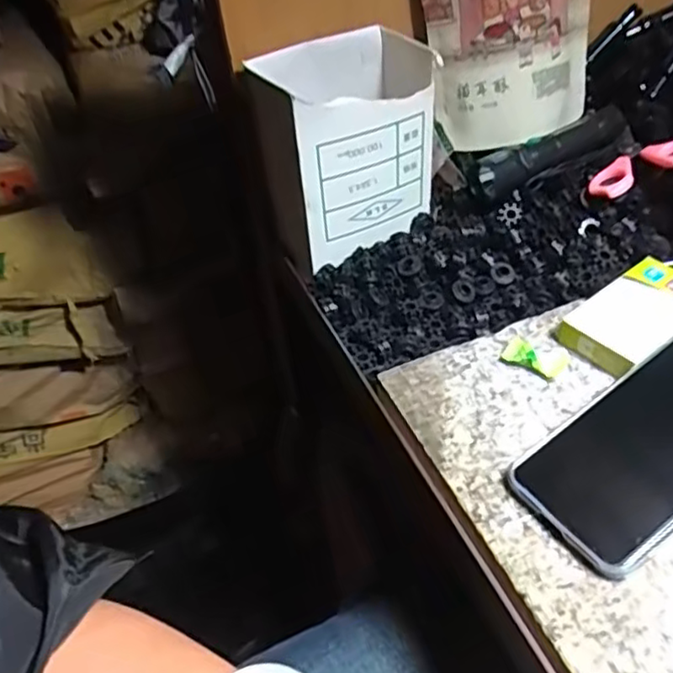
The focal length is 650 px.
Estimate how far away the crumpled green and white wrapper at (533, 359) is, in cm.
40.9
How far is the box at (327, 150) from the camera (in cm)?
50.8
